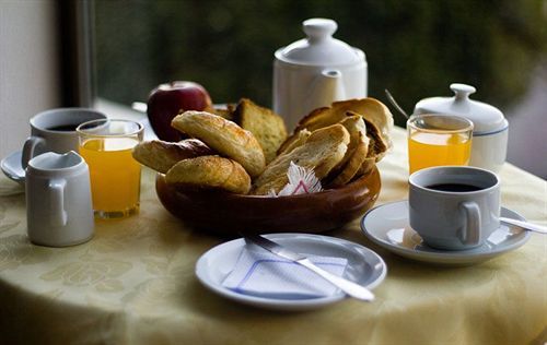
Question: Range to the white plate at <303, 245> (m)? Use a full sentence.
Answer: The white plate at <303, 245> is at a depth of 1.28 m.

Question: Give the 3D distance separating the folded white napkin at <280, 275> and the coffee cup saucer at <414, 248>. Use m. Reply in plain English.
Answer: Straight-line distance, the folded white napkin at <280, 275> to the coffee cup saucer at <414, 248>: 0.15 m.

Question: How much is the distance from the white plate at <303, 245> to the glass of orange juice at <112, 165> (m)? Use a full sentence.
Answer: In the real scene, the white plate at <303, 245> and the glass of orange juice at <112, 165> are separated by 0.23 m, point to point.

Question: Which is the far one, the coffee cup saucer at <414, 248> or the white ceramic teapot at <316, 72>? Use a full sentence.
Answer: From the camera's viewpoint, the farther of the coffee cup saucer at <414, 248> and the white ceramic teapot at <316, 72> is the white ceramic teapot.

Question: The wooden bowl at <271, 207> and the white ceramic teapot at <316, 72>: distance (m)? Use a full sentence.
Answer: The Euclidean distance from the wooden bowl at <271, 207> to the white ceramic teapot at <316, 72> measures 0.37 m.

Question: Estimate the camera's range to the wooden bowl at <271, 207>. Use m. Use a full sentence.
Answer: The distance between the camera and the wooden bowl at <271, 207> comes out to 1.30 m.

